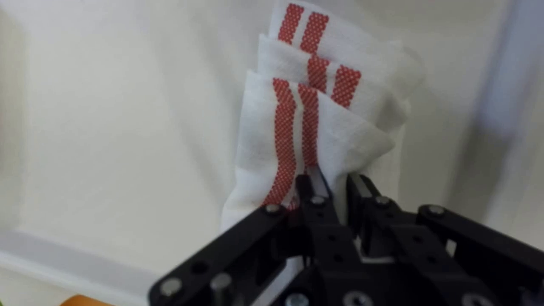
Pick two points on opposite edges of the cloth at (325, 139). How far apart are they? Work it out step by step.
Real size: about 7.3 cm
Edge pixels: (241, 108), (377, 158)
Size in the image = sqrt((377 - 241)^2 + (158 - 108)^2) = 145 px
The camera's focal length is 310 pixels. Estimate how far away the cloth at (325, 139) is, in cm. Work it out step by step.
Depth = focal length * real size / size in the image = 310 * 7.3 / 145 = 15.6 cm
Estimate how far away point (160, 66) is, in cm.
20.4
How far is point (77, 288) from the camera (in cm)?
21.6
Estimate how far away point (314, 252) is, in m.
0.10
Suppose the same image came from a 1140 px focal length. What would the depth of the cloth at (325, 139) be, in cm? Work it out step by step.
Depth = focal length * real size / size in the image = 1140 * 7.3 / 145 = 57.4 cm
